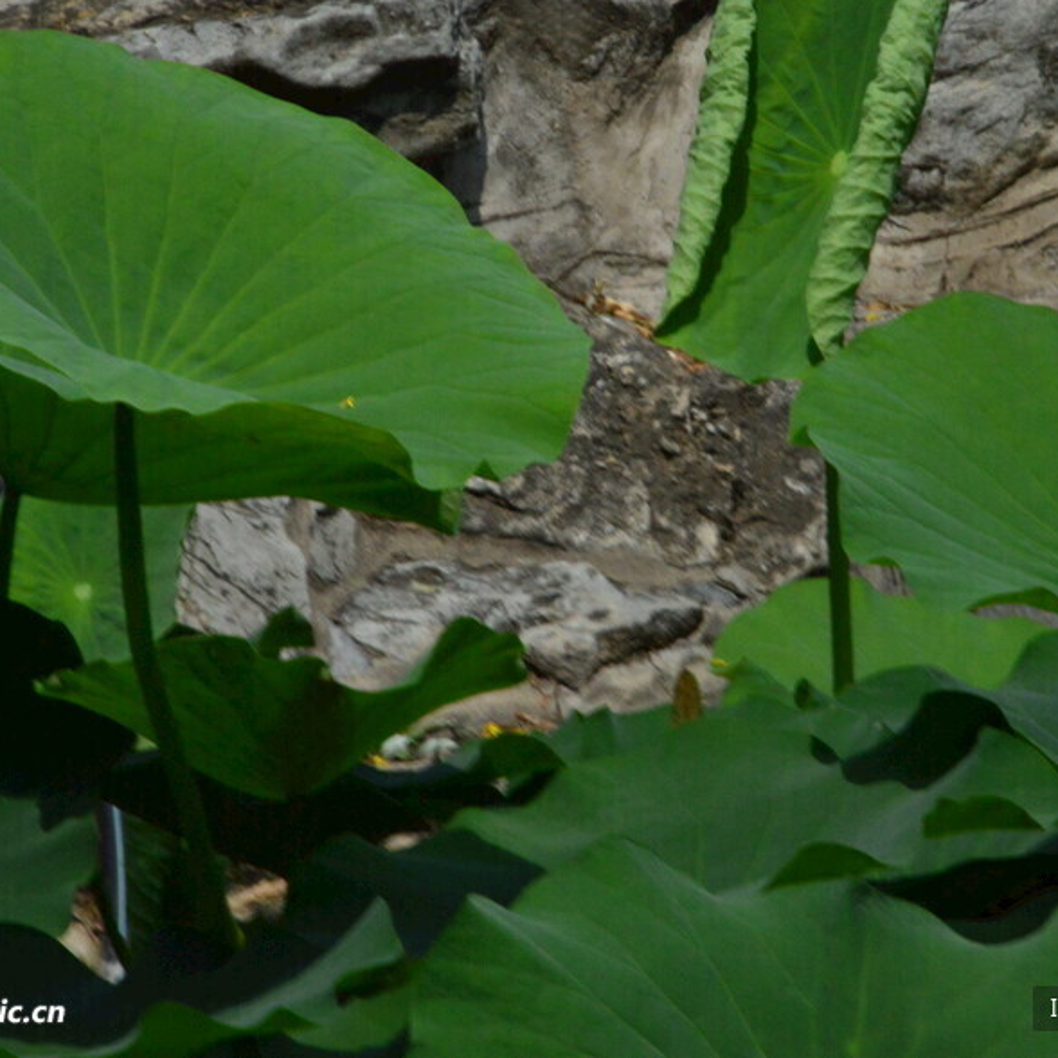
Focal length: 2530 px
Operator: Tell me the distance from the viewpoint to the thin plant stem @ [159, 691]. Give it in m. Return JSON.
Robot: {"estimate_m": 1.34}
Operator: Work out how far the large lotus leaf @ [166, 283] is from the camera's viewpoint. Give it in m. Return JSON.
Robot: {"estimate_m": 1.41}
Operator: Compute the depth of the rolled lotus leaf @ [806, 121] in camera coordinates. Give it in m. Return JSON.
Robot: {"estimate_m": 1.70}
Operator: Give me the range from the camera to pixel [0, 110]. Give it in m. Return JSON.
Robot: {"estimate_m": 1.44}
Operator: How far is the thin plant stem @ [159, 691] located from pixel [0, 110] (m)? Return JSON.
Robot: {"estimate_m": 0.36}
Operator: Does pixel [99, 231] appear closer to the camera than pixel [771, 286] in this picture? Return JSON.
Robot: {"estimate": true}
